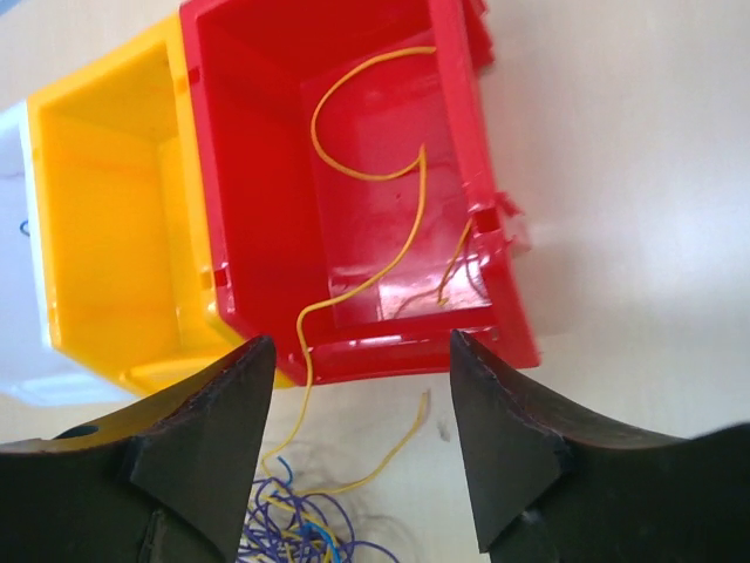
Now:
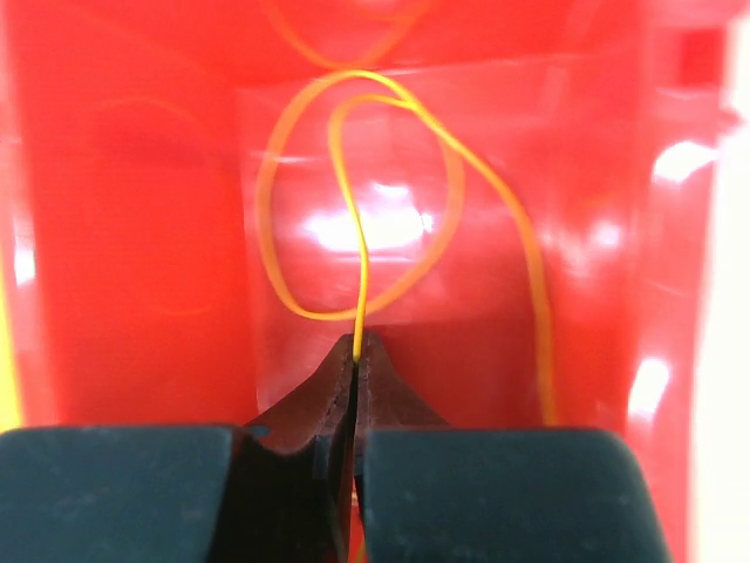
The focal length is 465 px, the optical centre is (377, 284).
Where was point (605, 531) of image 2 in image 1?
on the gripper
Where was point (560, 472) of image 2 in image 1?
on the gripper
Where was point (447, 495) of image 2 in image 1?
on the gripper
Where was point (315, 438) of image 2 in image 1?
on the gripper
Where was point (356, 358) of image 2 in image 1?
on the gripper
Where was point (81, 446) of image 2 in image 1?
on the gripper
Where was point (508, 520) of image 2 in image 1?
on the gripper
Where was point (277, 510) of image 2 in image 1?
on the gripper
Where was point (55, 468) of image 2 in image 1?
on the gripper
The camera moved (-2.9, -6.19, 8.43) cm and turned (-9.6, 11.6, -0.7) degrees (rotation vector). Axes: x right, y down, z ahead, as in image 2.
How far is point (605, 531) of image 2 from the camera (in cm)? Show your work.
In image 1: it moves with the camera, so can't triangulate
Estimated depth ~ 2.9 cm
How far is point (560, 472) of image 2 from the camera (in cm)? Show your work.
In image 1: it moves with the camera, so can't triangulate
Estimated depth ~ 3.2 cm
